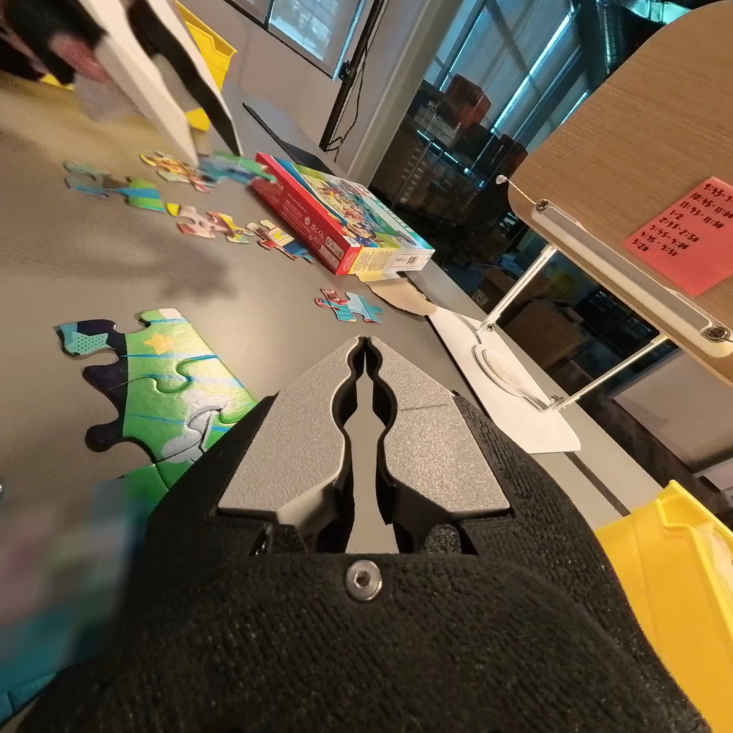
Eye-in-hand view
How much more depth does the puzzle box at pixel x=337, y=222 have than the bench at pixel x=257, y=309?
About 4.2 inches
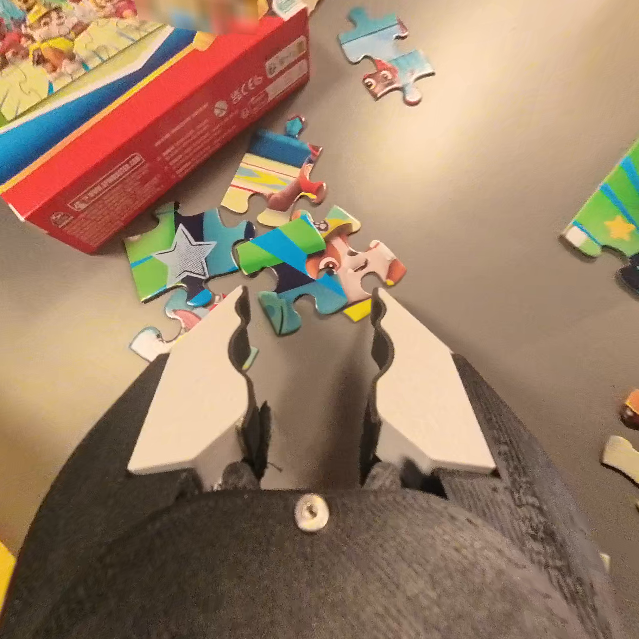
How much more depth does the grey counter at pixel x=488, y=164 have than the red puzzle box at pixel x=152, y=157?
About 1.1 inches
